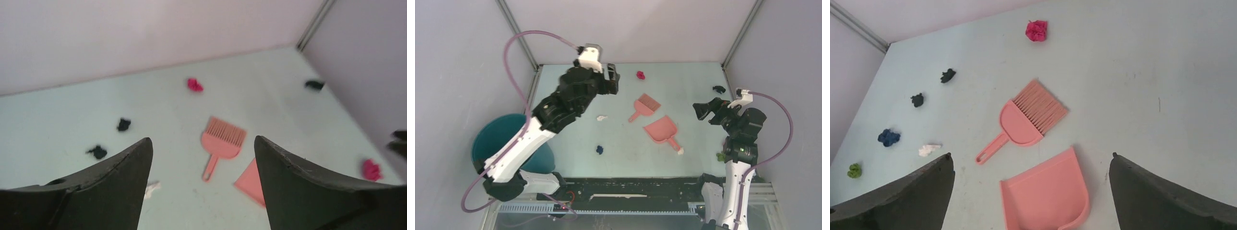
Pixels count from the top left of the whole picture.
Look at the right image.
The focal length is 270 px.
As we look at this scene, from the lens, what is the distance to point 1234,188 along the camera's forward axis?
0.325 m

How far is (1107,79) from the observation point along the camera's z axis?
48.6 centimetres

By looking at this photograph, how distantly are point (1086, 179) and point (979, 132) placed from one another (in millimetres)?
252

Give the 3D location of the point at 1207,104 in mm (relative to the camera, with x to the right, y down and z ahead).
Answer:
(250, -15, 388)

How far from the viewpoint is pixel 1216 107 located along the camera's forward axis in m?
0.381

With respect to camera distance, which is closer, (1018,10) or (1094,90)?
(1094,90)

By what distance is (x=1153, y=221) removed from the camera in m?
0.092

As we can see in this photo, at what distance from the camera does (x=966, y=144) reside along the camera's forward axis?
0.564m

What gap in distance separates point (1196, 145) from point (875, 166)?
0.691 m

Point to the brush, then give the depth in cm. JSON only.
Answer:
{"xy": [1029, 119], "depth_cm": 51.6}

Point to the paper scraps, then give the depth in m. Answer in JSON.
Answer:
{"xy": [1037, 30], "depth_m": 0.603}

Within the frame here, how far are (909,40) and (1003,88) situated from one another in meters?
0.506

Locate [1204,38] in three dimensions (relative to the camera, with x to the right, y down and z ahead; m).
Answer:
(0.276, -0.124, 0.440)

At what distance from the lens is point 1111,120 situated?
44.3 cm

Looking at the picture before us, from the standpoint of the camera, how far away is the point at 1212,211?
0.077 meters

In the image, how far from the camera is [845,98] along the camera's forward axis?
88.7cm

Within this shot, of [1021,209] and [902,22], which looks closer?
[1021,209]

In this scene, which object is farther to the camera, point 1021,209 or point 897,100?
point 897,100

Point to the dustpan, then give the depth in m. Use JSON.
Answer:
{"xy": [1045, 194], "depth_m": 0.430}

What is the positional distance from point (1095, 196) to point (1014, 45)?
40.1cm
